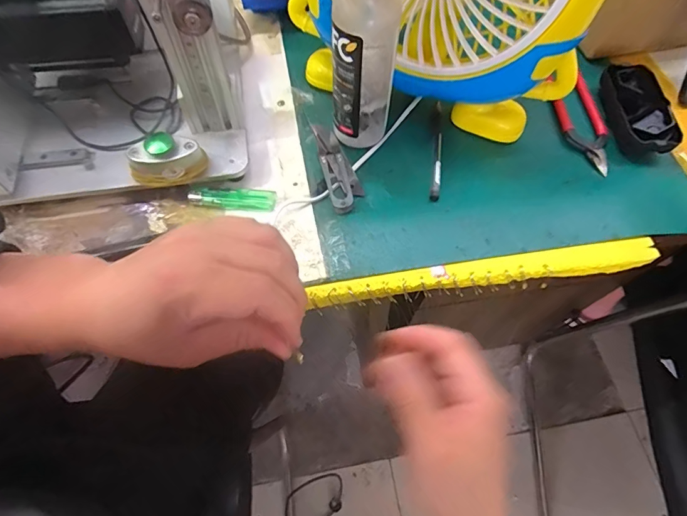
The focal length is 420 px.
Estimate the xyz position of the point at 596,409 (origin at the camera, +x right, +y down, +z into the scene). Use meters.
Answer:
(0.593, 0.355, 0.979)

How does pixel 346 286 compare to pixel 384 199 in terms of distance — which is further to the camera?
pixel 384 199

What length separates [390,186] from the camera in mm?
388

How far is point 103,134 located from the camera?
38.8 cm

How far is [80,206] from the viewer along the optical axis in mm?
369

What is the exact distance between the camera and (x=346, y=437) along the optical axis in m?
0.964

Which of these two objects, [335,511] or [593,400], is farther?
[593,400]

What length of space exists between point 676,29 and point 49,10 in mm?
616

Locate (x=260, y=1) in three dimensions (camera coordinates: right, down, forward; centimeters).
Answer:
(-9.4, -28.9, 47.2)

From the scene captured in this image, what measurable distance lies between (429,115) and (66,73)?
361 millimetres

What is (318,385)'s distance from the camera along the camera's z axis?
1008 mm

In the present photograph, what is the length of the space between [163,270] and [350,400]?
2.822ft

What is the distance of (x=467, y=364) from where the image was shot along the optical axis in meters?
0.264

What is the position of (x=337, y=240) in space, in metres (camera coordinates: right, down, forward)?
(-0.005, -0.014, 0.351)

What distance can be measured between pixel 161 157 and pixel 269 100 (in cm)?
14.5

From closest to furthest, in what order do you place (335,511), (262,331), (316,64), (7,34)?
(262,331) → (7,34) → (316,64) → (335,511)

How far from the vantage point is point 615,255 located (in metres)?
0.353

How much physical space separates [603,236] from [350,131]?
242mm

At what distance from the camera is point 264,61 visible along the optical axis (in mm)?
467

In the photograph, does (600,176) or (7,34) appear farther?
(600,176)

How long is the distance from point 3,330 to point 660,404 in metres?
0.761

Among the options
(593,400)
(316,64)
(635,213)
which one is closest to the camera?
(635,213)

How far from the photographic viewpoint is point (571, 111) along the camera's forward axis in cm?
42.4
